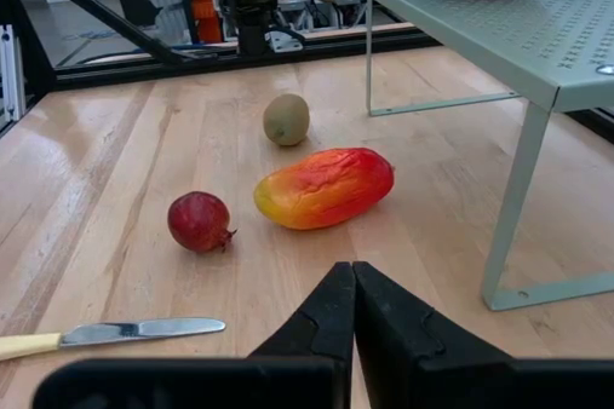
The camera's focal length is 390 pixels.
Figure out the length of the red-orange-yellow oblong fruit at <319, 191>. Answer in cm. Round it.
Approximately 11 cm.
Does the red-orange-yellow oblong fruit at <319, 191> measure less than 3 cm from side to side? Answer yes or no.
No
Depth reading at the brown-green oval fruit at <287, 113>? Answer in cm. Round it.
I'd estimate 43 cm.
